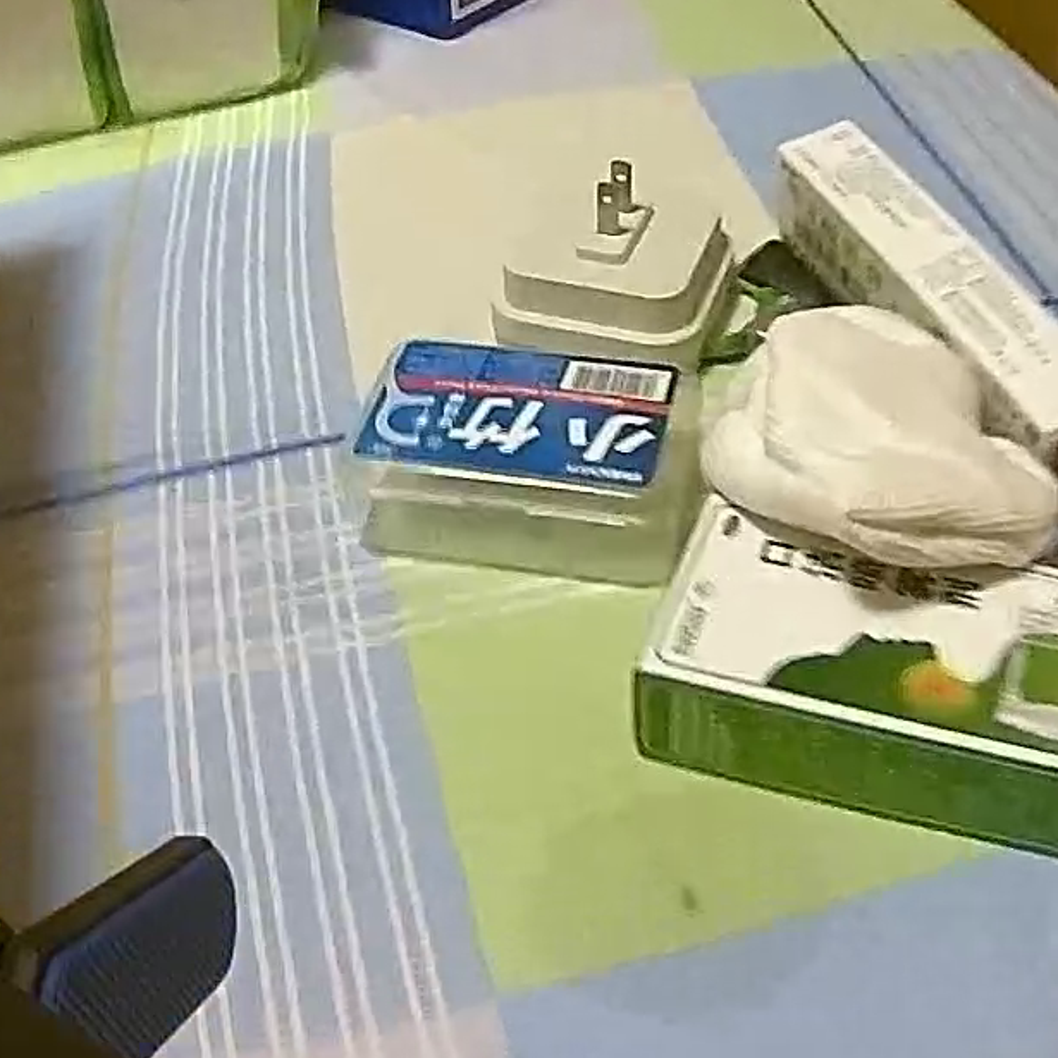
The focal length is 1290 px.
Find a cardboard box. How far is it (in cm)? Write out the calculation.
Pixel: (1010, 707)
Edge pixels: (890, 817), (942, 572)
Span in pixels = √((942 - 890)² + (817 - 572)²) = 250 px
Physical span ≈ 5.4 cm
Depth = focal length × physical span / span in pixels = 1290 × 5.4 / 250 = 27.9 cm
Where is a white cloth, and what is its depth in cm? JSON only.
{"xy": [847, 429], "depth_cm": 27.6}
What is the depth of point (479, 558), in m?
0.323
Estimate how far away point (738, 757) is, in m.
0.271
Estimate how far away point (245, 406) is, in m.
0.365
